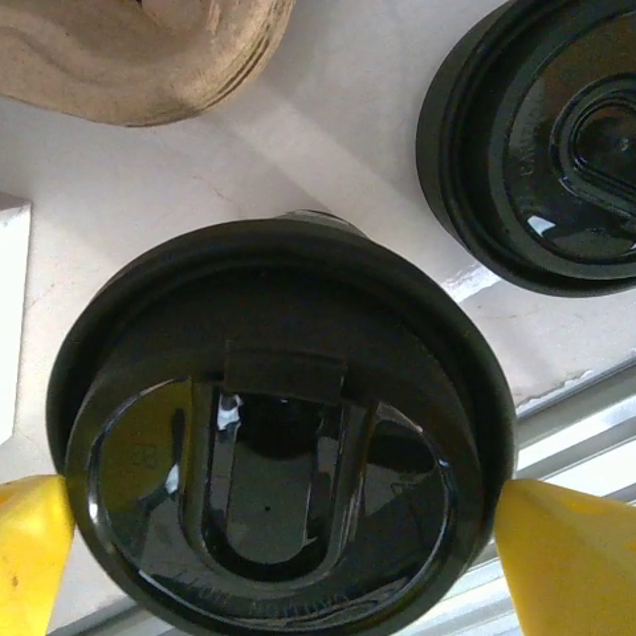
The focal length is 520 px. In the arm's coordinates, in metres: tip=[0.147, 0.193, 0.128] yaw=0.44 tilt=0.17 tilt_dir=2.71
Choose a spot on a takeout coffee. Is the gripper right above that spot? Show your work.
Takeout coffee: at (281, 437)
Going straight down, the gripper lands at: (285, 504)
Gap right in the image ≈ 0.000 m
Gap up in the image ≈ 0.019 m
Image right, in the arm's axes = (cos(yaw), sin(yaw)) = (cos(0.44), sin(0.44)) = (0.905, 0.426)
Image up, in the arm's axes = (-sin(yaw), cos(yaw)) = (-0.426, 0.905)
Move = gap right × image right + gap up × image up = 0.000 × (0.905, 0.426) + 0.019 × (-0.426, 0.905) = (-0.008, 0.017) m
Goal = tip + move = (0.147, 0.193) + (-0.008, 0.017) = (0.139, 0.210) m
Distance to move = √((-0.008)² + 0.017²) = 0.019 m
Lined up (within 0.02 m)? 0.019 < 0.02, so yes
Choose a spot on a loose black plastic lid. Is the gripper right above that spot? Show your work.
Loose black plastic lid: at (573, 146)
Going straight down, the gripper lands at: (285, 504)
Gap right in the image ≈ 0.066 m
Gap up in the image ≈ 0.061 m
Image right, in the arm's axes = (cos(yaw), sin(yaw)) = (cos(0.44), sin(0.44)) = (0.905, 0.426)
Image up, in the arm's axes = (-sin(yaw), cos(yaw)) = (-0.426, 0.905)
Move = gap right × image right + gap up × image up = 0.066 × (0.905, 0.426) + 0.061 × (-0.426, 0.905) = (0.034, 0.083) m
Goal = tip + move = (0.147, 0.193) + (0.034, 0.083) = (0.181, 0.276) m
Distance to move = √(0.034² + 0.083²) = 0.090 m
Lined up (within 0.02 m)? 0.090 ≥ 0.02, so no
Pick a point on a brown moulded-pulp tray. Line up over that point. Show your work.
Brown moulded-pulp tray: at (96, 53)
Going straight down, the gripper lands at: (285, 504)
Gap right in the image ≈ -0.047 m
Gap up in the image ≈ 0.079 m
Image right, in the arm's axes = (cos(yaw), sin(yaw)) = (cos(0.44), sin(0.44)) = (0.905, 0.426)
Image up, in the arm's axes = (-sin(yaw), cos(yaw)) = (-0.426, 0.905)
Move = gap right × image right + gap up × image up = -0.047 × (0.905, 0.426) + 0.079 × (-0.426, 0.905) = (-0.076, 0.051) m
Goal = tip + move = (0.147, 0.193) + (-0.076, 0.051) = (0.071, 0.244) m
Distance to move = √((-0.076)² + 0.051²) = 0.092 m
Lined up already (within 0.02 m)? 0.092 ≥ 0.02, so no
